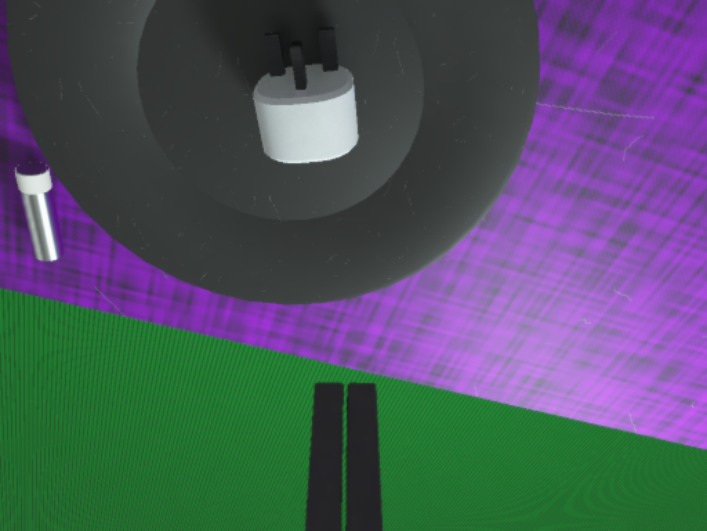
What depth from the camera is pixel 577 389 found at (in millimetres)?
379

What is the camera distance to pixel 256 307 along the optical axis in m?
0.333

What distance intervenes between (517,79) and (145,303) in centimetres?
23.3

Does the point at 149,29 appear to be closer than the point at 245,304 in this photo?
Yes

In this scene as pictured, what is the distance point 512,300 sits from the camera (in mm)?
332

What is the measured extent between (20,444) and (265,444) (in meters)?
0.713

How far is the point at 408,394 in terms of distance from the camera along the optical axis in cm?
154.1

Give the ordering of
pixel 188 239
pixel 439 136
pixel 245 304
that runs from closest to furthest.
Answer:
pixel 439 136 < pixel 188 239 < pixel 245 304

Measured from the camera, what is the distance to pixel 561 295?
0.330 meters

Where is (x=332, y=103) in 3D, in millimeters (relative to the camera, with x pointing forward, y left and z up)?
(215, 8, 61)

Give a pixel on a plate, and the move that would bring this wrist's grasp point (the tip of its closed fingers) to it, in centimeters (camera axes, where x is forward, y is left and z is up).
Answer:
(200, 162), offset (12.5, 7.1, 8.3)

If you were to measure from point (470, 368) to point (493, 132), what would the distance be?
16.8cm

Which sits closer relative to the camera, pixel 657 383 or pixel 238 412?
pixel 657 383

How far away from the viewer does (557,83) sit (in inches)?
10.05

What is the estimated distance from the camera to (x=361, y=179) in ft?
0.914

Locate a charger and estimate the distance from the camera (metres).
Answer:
(307, 105), 0.213 metres

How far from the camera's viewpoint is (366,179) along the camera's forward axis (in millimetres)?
279

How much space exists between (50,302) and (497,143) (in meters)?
1.332

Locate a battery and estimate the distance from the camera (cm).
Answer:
(40,210), 27.6 cm

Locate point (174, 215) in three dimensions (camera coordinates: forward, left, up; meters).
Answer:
(0.283, 0.089, 0.025)
